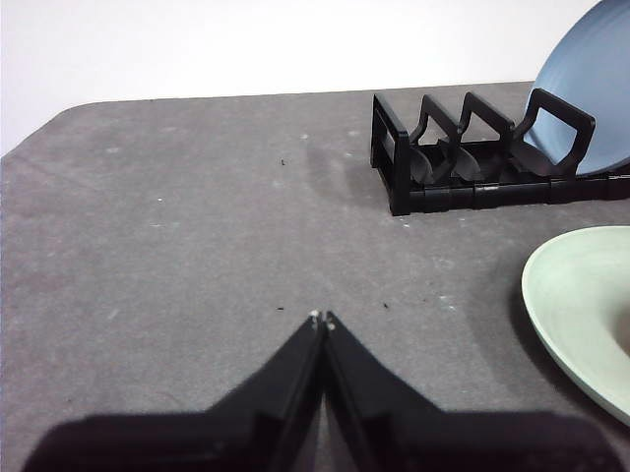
the plate rack at x=472, y=158 depth from viewpoint = 441 mm
farther one between the point at x=576, y=279 and the point at x=91, y=252 = The point at x=91, y=252
the point at x=379, y=280 observed depth = 331 mm
Euclidean distance the plate rack at x=472, y=158 to the green plate at x=581, y=306 = 190 mm
